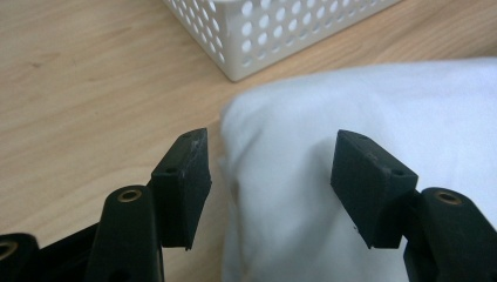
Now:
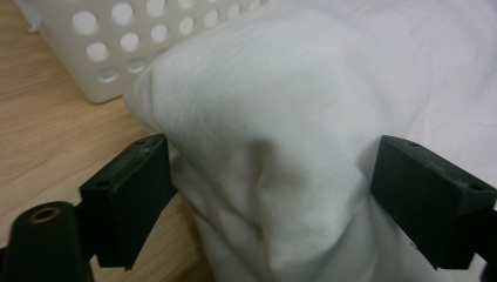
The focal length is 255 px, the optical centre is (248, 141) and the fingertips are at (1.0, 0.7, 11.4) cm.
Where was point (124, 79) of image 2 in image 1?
[253, 64]
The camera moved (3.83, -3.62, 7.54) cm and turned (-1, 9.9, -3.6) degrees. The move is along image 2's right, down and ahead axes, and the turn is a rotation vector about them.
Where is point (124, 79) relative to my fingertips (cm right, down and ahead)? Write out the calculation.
Same point in image 1: (253, 64)
Lens distortion: small
Without the rotation = (253, 64) rotated by (1, -9.9, 3.6) degrees = (214, 57)
Parallax in x = 214 - 124 = 90 px
Pixels from centre = 214 - 248 = -34 px
Depth = (focal length * move right - pixels from centre * move ahead) / parallax = (255 * 3.83 - (-34) * 7.54) / 90 = (976.65 - (-256.36)) / 90 = 1233.01 / 90 = 13.7 cm
Right of the camera = (x - centre x) * depth / focal length = (124 - 248) * 13.7 / 255 = -6.7 cm
Down from the camera = (y - centre y) * depth / focal length = (79 - 141) * 13.7 / 255 = -3.3 cm
Offset = (right, down, depth) - fingertips = (-6.7, -3.3, 13.7) - (1.0, 0.7, 11.4) = (-7.7, -4.0, 2.3) cm
Between the fingers? no
